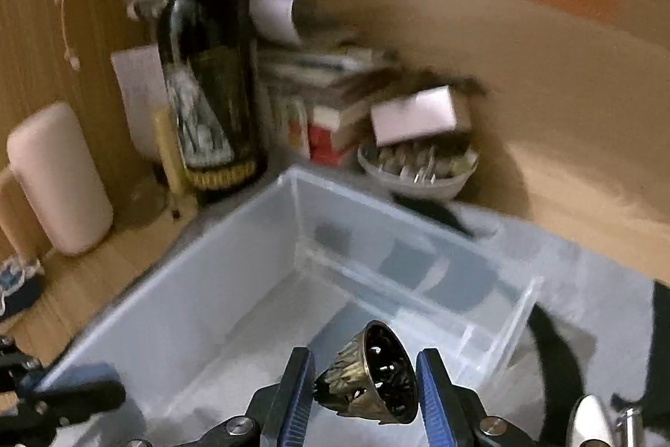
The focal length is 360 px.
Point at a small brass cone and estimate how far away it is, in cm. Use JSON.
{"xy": [370, 381], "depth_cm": 10.2}
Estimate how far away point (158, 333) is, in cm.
16.8
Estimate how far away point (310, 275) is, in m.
0.25
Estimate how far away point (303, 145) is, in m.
0.30
